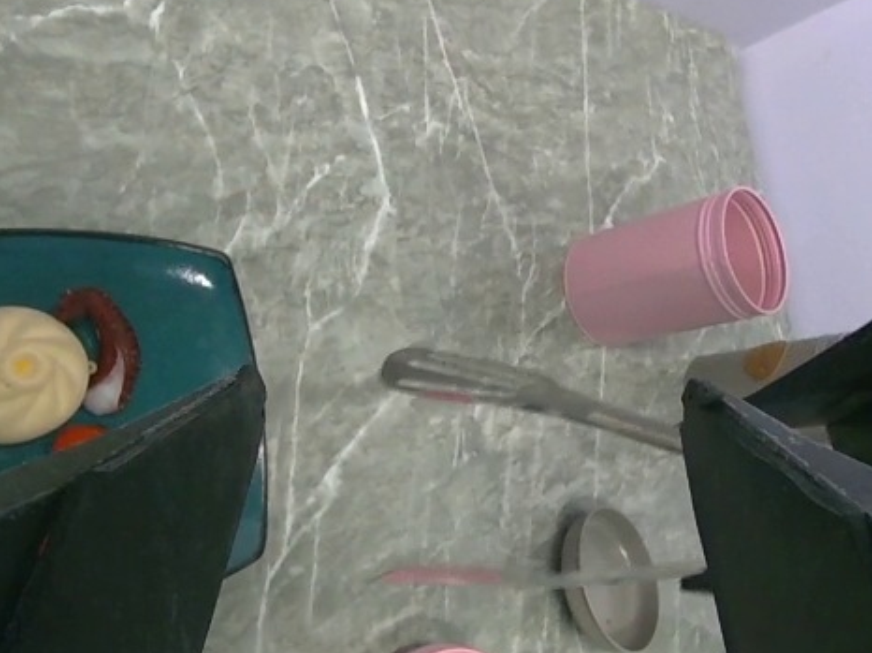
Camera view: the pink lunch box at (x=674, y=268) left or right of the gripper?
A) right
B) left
A

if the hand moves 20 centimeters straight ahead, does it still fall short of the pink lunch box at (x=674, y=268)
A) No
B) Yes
B

